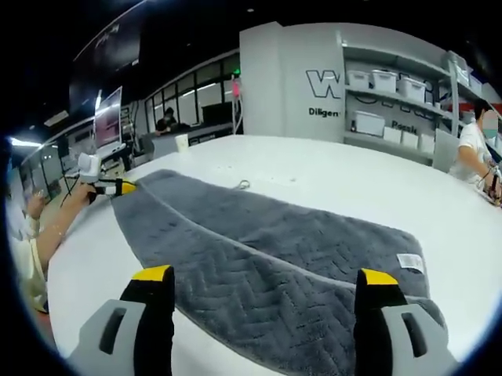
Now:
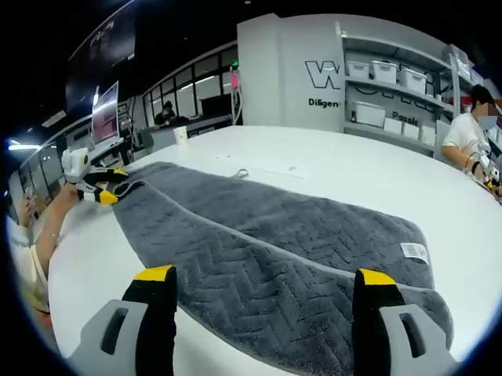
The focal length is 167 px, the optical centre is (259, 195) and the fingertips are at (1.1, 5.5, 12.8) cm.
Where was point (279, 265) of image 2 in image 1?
[280, 276]
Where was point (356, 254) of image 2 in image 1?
[354, 265]
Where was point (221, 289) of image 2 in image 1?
[224, 298]
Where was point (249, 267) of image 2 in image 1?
[251, 277]
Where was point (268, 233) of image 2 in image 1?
[270, 245]
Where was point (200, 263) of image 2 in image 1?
[203, 273]
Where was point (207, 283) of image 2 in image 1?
[211, 292]
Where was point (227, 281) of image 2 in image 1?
[230, 291]
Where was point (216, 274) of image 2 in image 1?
[219, 284]
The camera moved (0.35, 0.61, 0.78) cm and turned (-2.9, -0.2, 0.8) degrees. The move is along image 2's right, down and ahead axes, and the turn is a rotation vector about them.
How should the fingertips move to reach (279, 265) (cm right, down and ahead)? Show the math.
Same point in image 1: (280, 276)
Lens distortion: small
Corrected for the turn = (280, 276) rotated by (2.9, 0.2, -0.8) degrees = (281, 266)
Disparity in x = 281 - 279 = 2 px, too small to triangulate
Estimated depth ≈ 15.5 cm
Right of the camera ≈ 2.0 cm
Down from the camera ≈ 7.0 cm
Offset = (right, down, depth) - fingertips = (2.0, 7.0, 15.5) - (1.1, 5.5, 12.8) = (0.9, 1.5, 2.7) cm
If I closed now, would that point be between the fingertips? no
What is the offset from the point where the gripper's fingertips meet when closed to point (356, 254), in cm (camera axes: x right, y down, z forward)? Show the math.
Same point in image 1: (354, 265)
Lens distortion: too large to triangulate
Estimated depth ≈ 15.3 cm
Right of the camera ≈ 10.6 cm
Down from the camera ≈ 6.4 cm
Offset = (right, down, depth) - fingertips = (10.6, 6.4, 15.3) - (1.1, 5.5, 12.8) = (9.5, 0.9, 2.5) cm
If I closed now, would that point be between the fingertips? no
